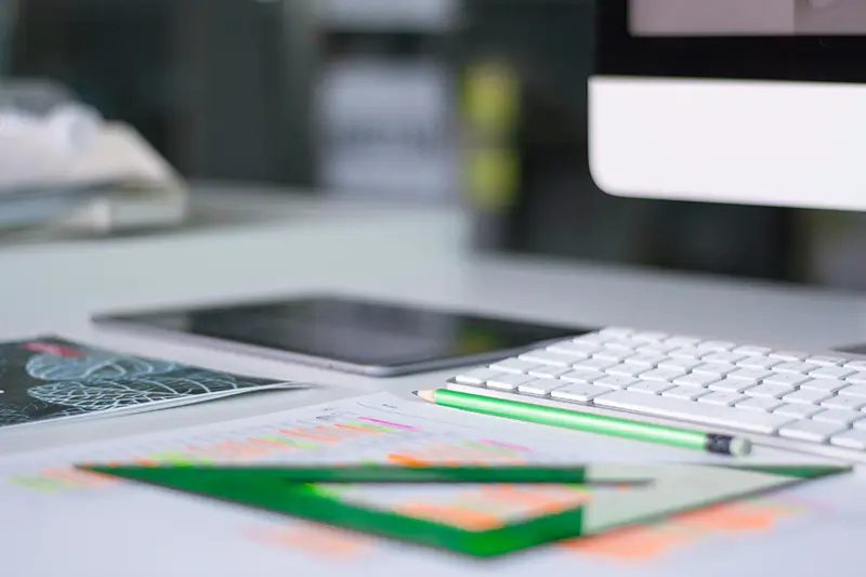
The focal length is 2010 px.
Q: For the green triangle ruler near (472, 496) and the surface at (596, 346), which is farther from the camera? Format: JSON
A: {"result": "surface at (596, 346)"}
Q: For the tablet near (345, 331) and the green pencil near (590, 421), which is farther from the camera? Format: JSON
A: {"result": "tablet"}
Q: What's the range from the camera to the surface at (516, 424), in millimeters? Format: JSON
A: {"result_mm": 847}
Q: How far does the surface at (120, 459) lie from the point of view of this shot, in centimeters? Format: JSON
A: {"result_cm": 79.3}
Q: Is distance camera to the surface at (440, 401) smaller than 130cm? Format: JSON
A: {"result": true}
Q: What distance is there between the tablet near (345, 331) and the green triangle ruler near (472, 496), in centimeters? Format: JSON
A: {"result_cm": 34.4}
